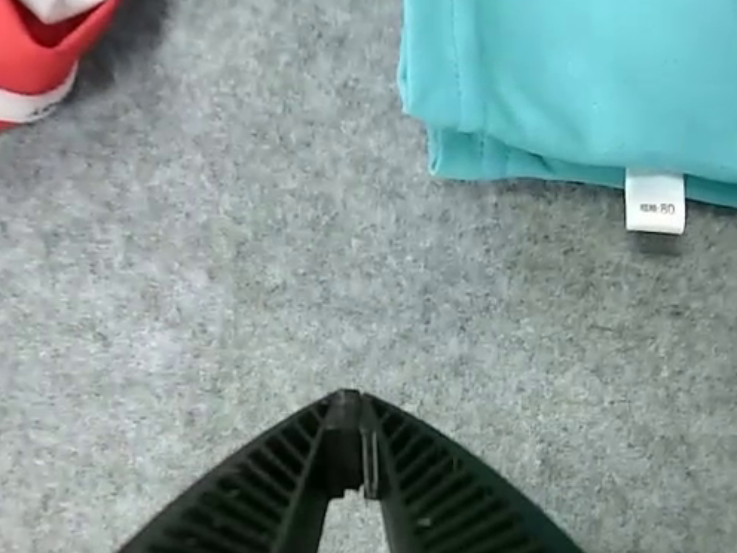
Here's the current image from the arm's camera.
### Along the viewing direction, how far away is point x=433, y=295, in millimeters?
Approx. 186 millimeters.

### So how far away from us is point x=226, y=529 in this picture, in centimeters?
Approx. 9.2 centimeters.

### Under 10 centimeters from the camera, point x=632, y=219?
No.

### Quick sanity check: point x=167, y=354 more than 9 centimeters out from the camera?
Yes.

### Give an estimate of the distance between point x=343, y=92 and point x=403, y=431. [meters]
Approx. 0.098 meters.

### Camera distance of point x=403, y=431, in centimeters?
Approx. 11.5 centimeters.

